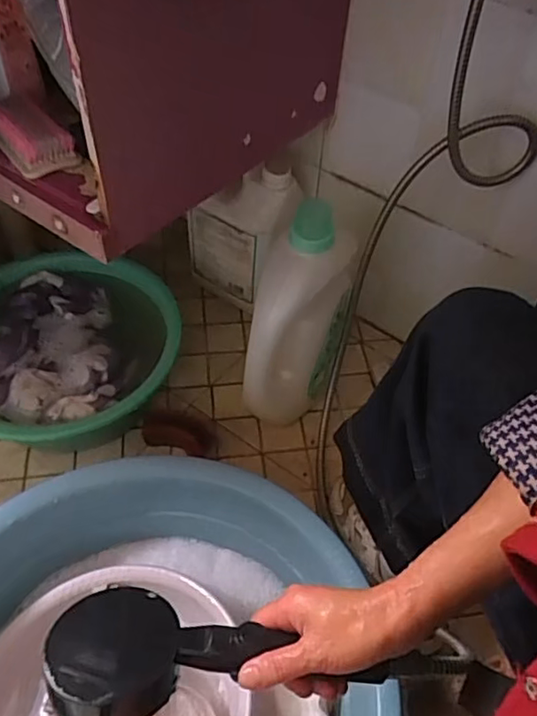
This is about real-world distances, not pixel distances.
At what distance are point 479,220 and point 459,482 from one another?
0.474 meters

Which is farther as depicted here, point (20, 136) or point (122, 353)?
point (122, 353)

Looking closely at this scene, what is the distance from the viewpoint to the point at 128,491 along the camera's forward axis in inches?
27.03

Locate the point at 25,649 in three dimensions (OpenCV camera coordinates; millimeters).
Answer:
(-270, 327, 659)

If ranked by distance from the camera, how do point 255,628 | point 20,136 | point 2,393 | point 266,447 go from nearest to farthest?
1. point 255,628
2. point 20,136
3. point 2,393
4. point 266,447

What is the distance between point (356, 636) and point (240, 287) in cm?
76.7

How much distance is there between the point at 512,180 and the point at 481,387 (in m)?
0.398

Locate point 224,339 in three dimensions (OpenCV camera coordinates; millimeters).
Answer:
(-78, -31, 1081)

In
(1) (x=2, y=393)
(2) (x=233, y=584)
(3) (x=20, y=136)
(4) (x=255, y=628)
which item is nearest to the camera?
(4) (x=255, y=628)

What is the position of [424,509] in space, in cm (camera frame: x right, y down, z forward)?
(14.7, 14.3, 53.2)

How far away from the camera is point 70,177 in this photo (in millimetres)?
661

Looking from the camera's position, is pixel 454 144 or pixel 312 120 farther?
pixel 312 120

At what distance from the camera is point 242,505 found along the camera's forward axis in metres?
0.689

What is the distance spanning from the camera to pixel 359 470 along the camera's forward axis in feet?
2.301

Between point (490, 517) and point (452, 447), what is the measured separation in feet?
0.314

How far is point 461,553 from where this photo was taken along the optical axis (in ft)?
1.216

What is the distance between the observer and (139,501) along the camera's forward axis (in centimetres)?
70.4

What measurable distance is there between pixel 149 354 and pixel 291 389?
0.756 ft

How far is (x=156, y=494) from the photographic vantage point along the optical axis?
700 millimetres

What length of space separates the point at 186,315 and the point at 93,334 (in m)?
0.236

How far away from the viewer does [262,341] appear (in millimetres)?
824

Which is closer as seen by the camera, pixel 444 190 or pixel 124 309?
pixel 444 190

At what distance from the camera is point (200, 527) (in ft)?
2.409
